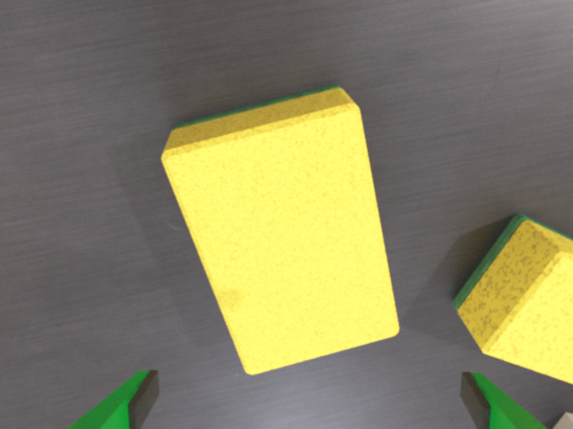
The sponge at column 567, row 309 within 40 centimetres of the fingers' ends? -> yes
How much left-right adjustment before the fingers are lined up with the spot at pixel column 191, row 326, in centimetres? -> Just about 5.9 centimetres to the left.
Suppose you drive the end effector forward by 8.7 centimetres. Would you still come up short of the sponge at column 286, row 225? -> no
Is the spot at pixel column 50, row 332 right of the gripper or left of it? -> From what I can see, left.
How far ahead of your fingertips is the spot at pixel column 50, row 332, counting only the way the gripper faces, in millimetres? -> Something like 99 millimetres.
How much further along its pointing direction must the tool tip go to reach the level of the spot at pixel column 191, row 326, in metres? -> Looks like 0.108 metres.
